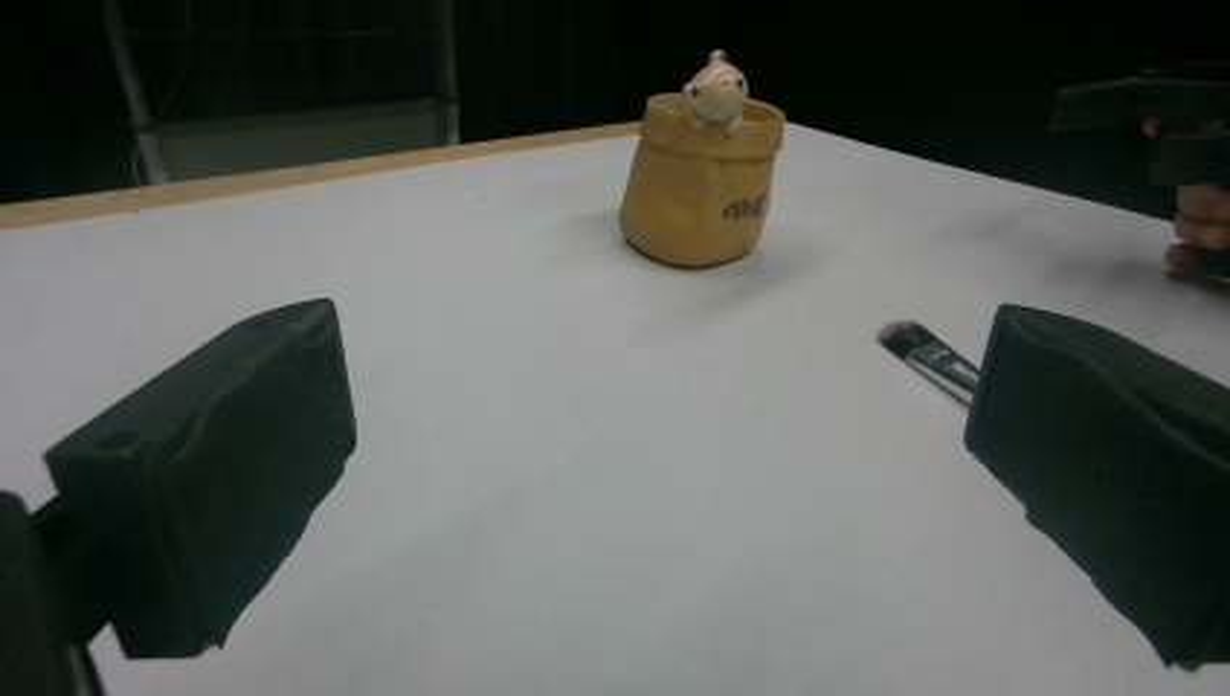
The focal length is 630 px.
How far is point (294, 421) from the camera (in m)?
0.072
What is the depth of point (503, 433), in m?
0.218
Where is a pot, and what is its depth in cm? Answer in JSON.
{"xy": [700, 178], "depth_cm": 32.0}
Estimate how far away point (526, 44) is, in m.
1.883
